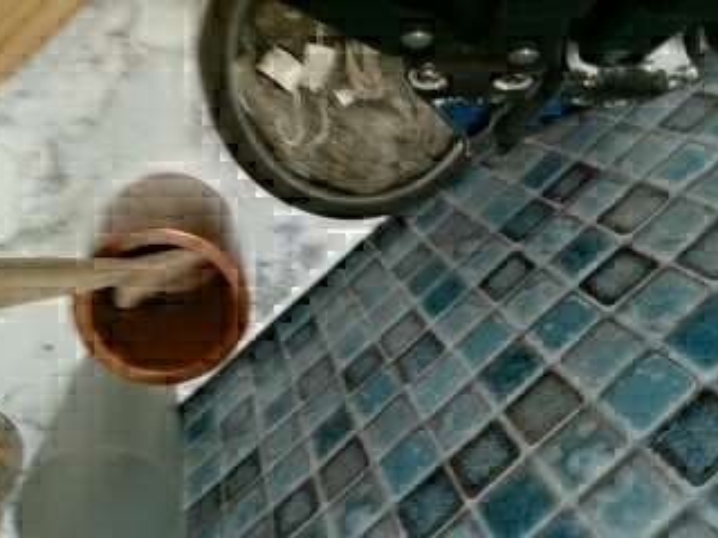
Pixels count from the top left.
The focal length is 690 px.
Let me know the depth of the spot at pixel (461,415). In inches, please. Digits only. 13.0
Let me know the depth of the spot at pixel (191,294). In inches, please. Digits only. 18.3
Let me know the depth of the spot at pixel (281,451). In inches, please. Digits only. 16.5
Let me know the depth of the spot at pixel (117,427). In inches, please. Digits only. 15.5
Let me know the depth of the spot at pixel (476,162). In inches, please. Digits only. 20.0
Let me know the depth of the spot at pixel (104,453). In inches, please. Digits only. 14.8
